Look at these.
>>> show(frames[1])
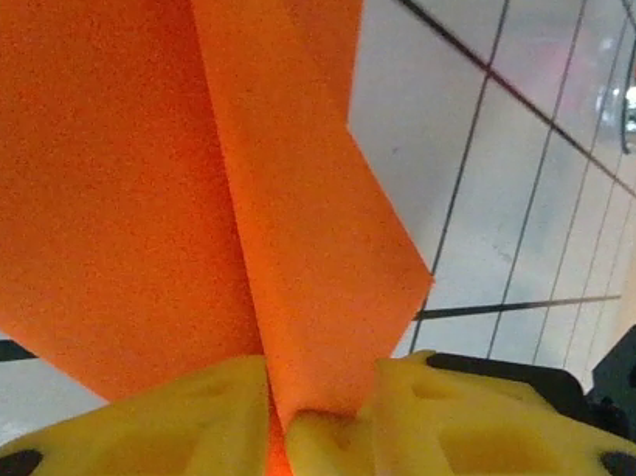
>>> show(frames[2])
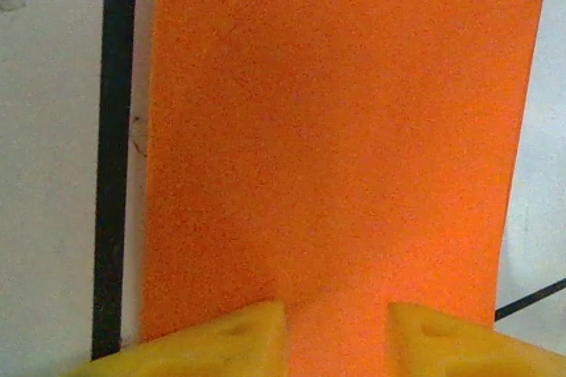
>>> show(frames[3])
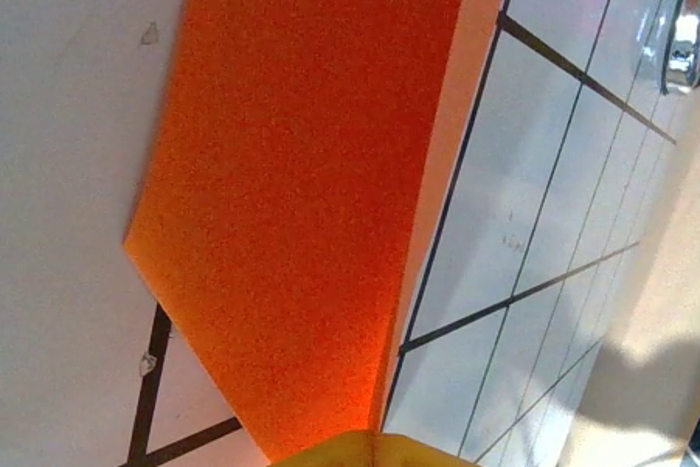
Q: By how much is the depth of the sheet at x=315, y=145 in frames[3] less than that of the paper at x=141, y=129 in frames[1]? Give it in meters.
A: 0.033
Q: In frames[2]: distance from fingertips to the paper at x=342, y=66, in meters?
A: 0.046
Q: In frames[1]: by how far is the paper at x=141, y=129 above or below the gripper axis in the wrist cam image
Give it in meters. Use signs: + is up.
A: +0.025
